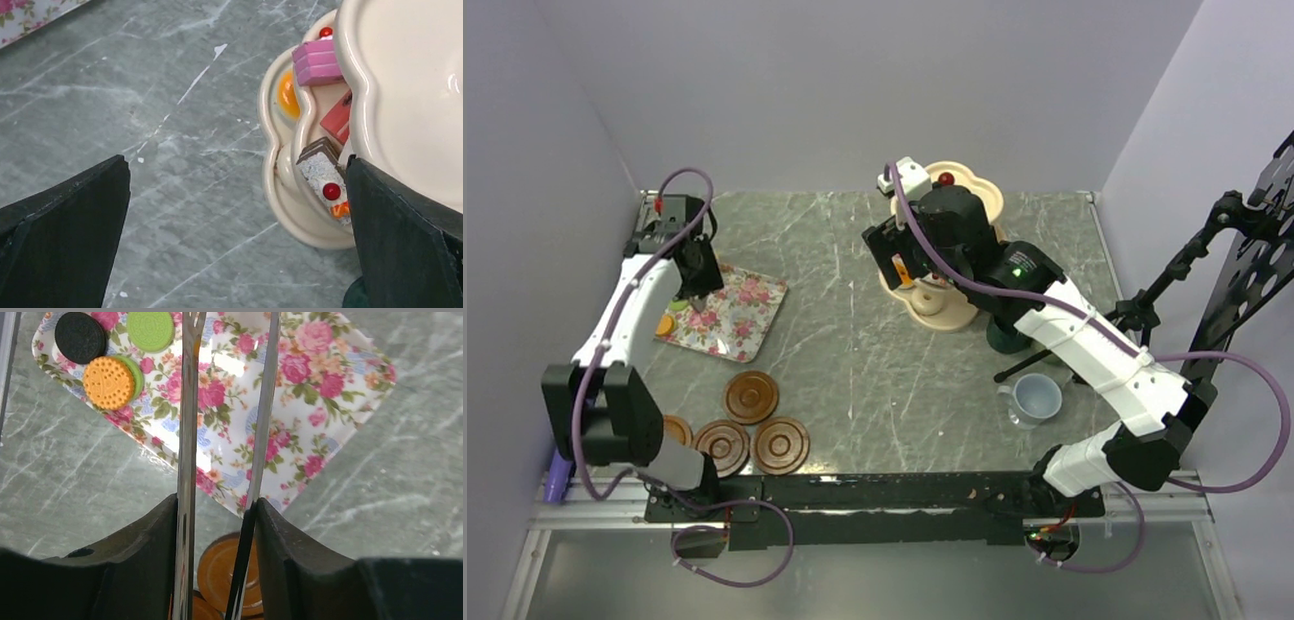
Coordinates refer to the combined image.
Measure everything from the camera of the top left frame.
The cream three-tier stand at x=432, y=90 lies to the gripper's right.
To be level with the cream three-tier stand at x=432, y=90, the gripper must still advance 4.1 inches.
